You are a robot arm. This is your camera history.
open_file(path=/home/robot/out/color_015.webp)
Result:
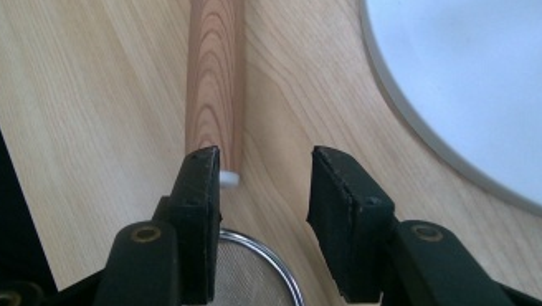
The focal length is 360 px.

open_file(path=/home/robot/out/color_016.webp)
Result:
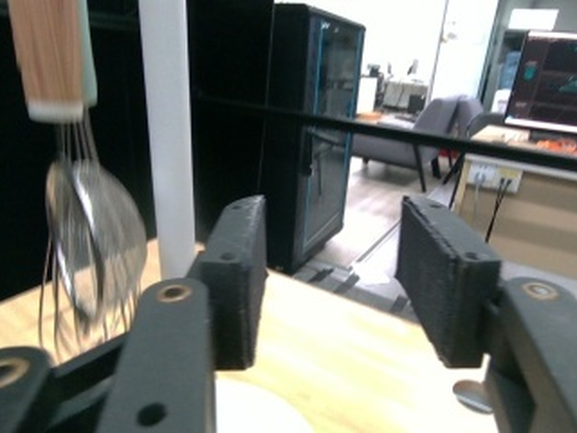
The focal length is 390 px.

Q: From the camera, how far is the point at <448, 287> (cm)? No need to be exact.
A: Roughly 8 centimetres.
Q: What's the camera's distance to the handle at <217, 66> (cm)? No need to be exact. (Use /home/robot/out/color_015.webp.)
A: About 14 centimetres.
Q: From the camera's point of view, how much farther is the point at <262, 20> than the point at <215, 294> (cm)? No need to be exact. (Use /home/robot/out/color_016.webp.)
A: It's 127 centimetres deeper.
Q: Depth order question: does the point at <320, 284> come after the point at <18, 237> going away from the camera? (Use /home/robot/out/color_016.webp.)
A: Yep
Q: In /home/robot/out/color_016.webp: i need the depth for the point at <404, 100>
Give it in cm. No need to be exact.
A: The depth is 458 centimetres.
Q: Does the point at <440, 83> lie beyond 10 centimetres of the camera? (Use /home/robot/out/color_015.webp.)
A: Yep
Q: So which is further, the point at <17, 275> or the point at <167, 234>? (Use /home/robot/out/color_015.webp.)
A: The farther one is the point at <17, 275>.
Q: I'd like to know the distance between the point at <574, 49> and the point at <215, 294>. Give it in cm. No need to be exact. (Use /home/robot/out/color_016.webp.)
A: Close to 175 centimetres.
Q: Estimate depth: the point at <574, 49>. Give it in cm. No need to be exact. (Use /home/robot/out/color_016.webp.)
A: It's 134 centimetres away.
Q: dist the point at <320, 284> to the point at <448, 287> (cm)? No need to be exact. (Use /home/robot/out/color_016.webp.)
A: About 179 centimetres, straight-line.
